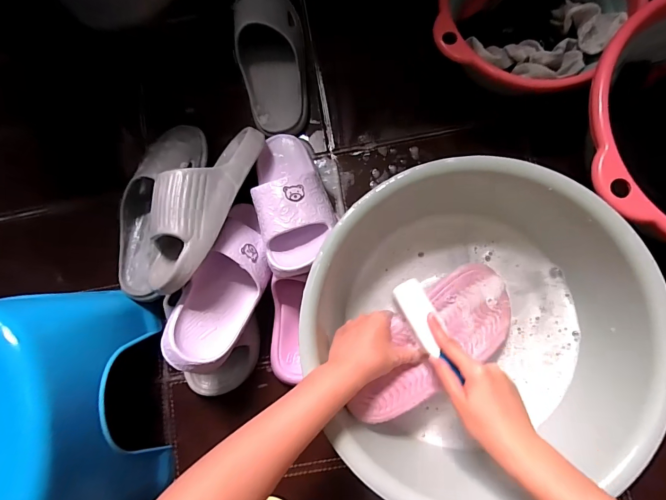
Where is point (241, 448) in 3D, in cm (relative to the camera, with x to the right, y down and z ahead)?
(-7.3, 16.0, 29.8)

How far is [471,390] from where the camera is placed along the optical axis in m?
0.364

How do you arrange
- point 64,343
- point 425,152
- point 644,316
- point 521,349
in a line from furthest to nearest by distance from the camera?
point 425,152 > point 521,349 > point 64,343 > point 644,316

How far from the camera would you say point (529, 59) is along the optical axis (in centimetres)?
48.9

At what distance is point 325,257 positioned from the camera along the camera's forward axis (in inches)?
16.32

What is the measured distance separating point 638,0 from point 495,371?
1.738 feet

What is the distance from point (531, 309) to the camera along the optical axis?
0.491m

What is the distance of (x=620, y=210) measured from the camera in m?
0.388

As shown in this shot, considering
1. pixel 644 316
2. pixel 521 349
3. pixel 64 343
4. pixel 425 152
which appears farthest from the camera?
pixel 425 152

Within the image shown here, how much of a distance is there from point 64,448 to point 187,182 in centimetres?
31.0

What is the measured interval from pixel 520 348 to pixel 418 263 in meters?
0.179

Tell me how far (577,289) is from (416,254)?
8.54 inches

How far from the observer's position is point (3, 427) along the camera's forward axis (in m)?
0.387

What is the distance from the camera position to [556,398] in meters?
0.462

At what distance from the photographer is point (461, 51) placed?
1.596 feet

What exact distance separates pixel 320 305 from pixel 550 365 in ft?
1.064

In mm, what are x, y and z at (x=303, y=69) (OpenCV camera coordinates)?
(-47, -293, 595)

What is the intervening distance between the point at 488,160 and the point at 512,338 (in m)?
0.248

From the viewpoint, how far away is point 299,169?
55.1cm

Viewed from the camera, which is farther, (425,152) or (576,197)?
(425,152)

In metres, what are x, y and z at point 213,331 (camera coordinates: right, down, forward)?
(-0.148, 0.102, 0.462)

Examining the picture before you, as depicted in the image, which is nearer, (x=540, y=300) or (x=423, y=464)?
(x=423, y=464)
